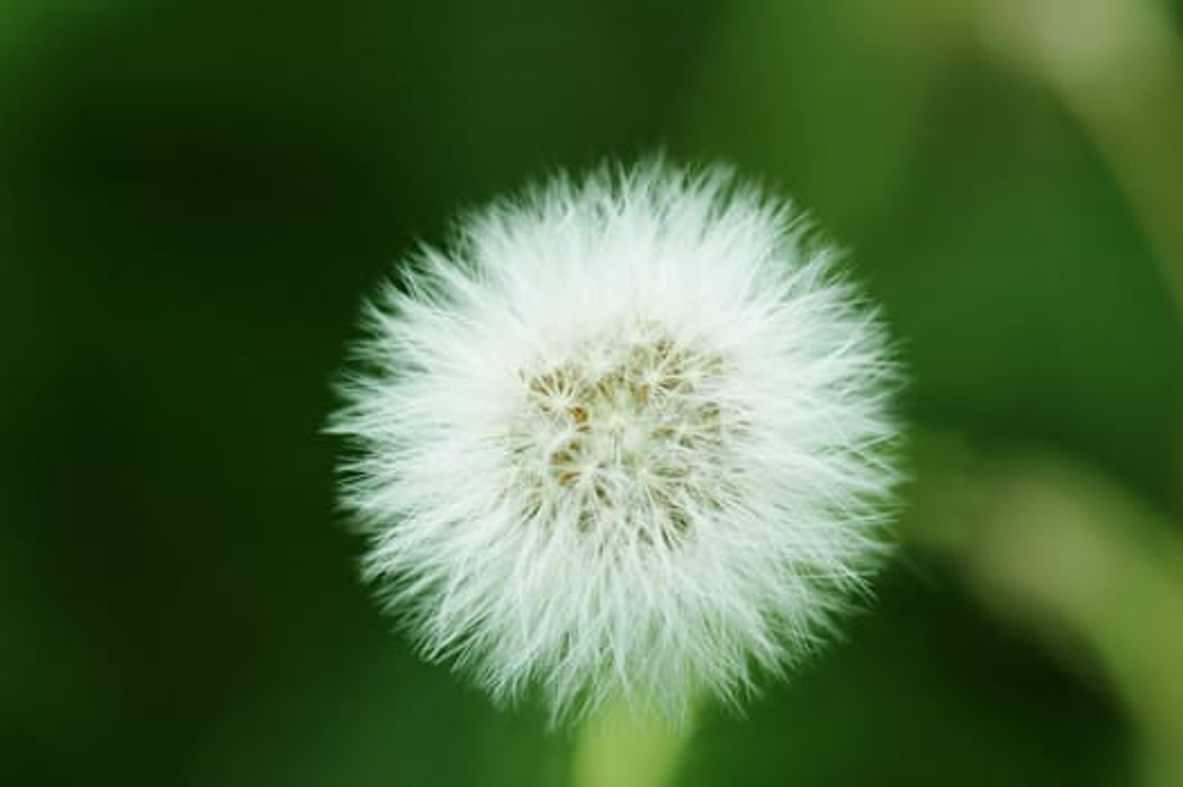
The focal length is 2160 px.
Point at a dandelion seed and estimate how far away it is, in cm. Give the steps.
Pixel: (621, 444)
Endpoints: (383, 592), (855, 295)
Apparent size = √((855 − 383)² + (592 − 295)²) = 558 px
Physical size ≈ 3.8 cm
Distance from the camera = focal length × physical size ÷ apparent size = 2160 × 3.8 ÷ 558 = 14.7 cm
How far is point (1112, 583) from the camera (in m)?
0.187
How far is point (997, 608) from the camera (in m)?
0.190
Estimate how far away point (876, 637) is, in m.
0.190
